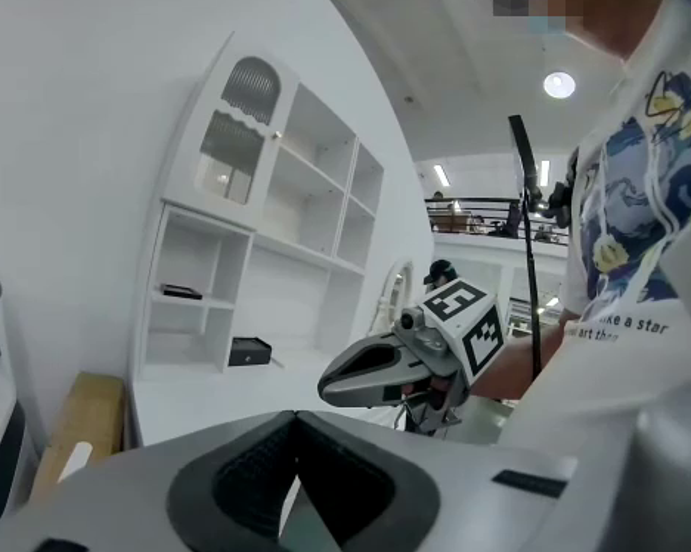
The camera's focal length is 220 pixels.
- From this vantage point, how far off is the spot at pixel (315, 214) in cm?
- 108 cm
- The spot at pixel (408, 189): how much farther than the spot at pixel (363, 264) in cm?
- 101 cm
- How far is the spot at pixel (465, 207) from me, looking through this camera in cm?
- 572 cm
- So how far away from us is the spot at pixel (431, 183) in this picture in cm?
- 586 cm
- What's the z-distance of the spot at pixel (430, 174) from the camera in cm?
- 566 cm
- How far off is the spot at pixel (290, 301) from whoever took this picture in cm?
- 115 cm
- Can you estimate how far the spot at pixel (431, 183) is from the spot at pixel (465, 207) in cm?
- 107 cm
